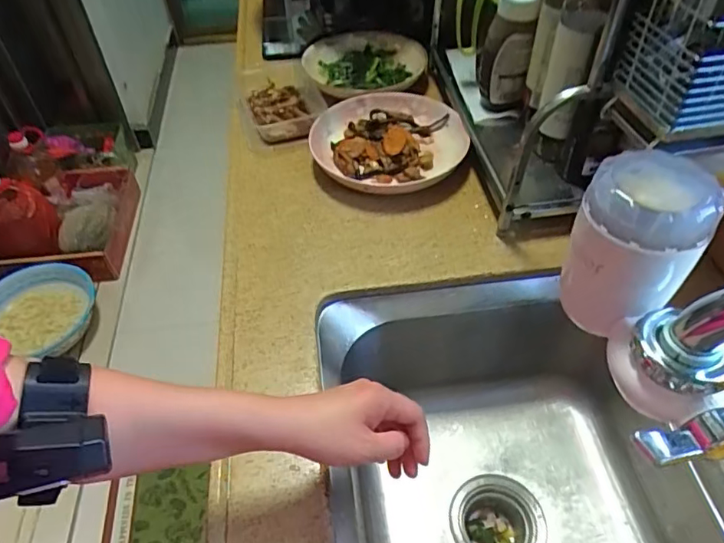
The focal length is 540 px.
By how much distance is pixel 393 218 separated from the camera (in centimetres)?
66.6

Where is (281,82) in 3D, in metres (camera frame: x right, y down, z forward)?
(-0.125, -0.294, 0.833)

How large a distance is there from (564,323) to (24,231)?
1400mm

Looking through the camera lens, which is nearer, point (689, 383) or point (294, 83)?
point (689, 383)

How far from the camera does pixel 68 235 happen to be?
1.519 m

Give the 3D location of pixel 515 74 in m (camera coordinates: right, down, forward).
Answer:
(0.201, -0.259, 0.716)

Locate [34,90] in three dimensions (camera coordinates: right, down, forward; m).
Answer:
(-1.020, -0.562, 1.648)

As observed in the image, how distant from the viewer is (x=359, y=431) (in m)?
0.374

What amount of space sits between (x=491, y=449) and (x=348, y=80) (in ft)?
1.918

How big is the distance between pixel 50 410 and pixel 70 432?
1.16 inches

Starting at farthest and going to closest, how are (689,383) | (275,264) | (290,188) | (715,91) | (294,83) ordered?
(294,83), (290,188), (275,264), (715,91), (689,383)

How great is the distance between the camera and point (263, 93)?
2.700 ft

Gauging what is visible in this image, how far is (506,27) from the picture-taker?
69.6 centimetres

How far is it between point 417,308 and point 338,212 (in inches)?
6.32

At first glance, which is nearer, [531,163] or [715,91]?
[715,91]

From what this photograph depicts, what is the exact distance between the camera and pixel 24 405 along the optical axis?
12.24 inches

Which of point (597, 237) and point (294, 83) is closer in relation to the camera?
point (597, 237)

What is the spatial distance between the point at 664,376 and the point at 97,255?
4.911ft

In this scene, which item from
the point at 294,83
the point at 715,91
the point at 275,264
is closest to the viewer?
the point at 715,91

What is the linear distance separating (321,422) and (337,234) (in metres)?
0.321

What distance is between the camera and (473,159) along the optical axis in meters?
0.705

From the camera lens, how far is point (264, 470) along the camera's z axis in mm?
461

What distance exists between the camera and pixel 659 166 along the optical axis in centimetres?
27.9
